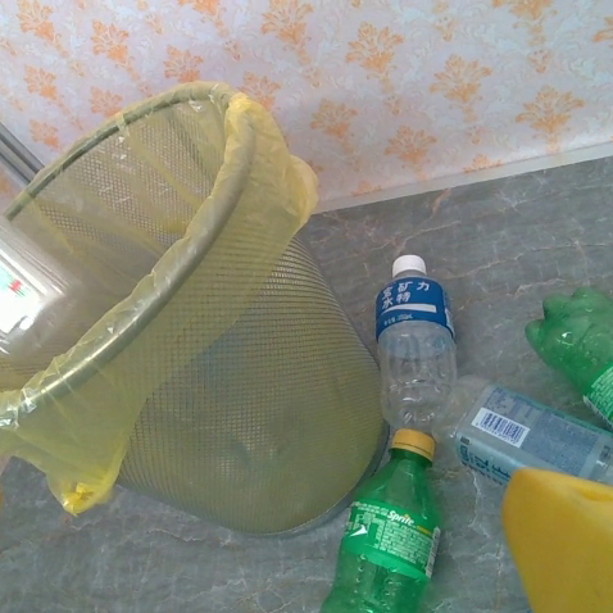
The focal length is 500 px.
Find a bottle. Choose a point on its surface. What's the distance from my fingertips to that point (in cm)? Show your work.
Where the fingertips would meet: pixel (253, 492), depth: about 9.3 cm
Bottle: pixel (390, 541), depth: about 31.8 cm
Ahead = object depth - fingertip depth = 31.8 - 9.3 = 22.5 cm
Right of the fingertips: about 8.8 cm
Down from the fingertips: about 11.7 cm
Distance = sqrt(ahead^2 + right^2 + down^2) = sqrt(22.5^2 + 8.8^2 + 11.7^2) = 26.8 cm
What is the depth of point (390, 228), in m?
0.573
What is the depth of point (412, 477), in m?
0.351
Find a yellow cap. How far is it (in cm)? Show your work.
Location: (413, 441)
Edges: (394, 436), (434, 449)
Span in the image = sqrt((434 - 394)^2 + (449 - 436)^2) = 42 px
Actual span: about 3.0 cm
Depth = focal length * actual span / span in the image = 500 * 3.0 / 42 = 35.7 cm
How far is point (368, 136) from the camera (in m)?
0.594
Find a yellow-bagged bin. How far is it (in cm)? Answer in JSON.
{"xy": [216, 390], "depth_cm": 25.9}
